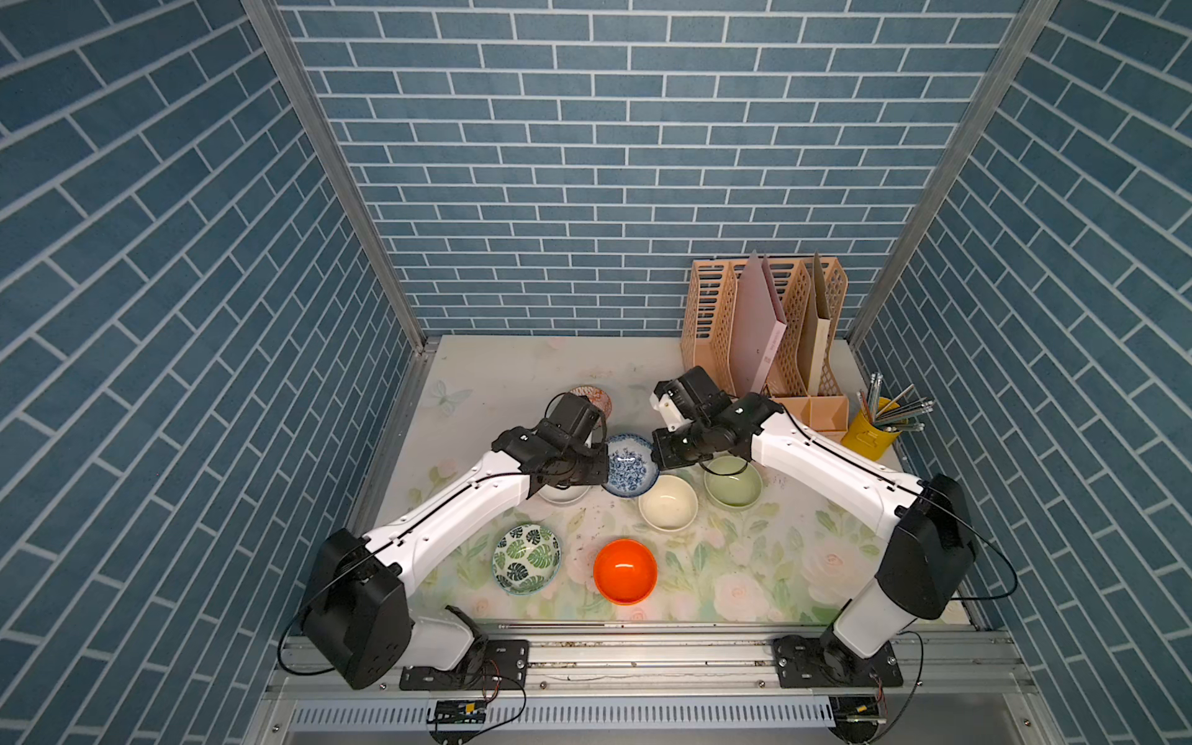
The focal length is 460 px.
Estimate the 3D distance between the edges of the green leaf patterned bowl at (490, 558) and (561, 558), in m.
0.127
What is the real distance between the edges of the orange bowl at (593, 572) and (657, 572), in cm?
11.6
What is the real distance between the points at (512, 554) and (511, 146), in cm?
77.6
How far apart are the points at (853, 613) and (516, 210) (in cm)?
93.6
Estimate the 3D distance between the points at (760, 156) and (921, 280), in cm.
46.4
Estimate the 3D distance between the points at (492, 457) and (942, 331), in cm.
92.3
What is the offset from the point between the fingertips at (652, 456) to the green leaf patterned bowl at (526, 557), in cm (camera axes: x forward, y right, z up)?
2.5, -23.5, -19.3
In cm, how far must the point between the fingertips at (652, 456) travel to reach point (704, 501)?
19.1
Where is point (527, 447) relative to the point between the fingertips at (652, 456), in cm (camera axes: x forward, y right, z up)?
-25.3, -17.7, 5.4
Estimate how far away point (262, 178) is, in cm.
72.5
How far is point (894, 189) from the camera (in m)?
0.954
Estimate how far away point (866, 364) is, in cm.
124.1
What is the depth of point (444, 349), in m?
1.226
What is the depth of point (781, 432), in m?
0.562
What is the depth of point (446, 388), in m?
1.132
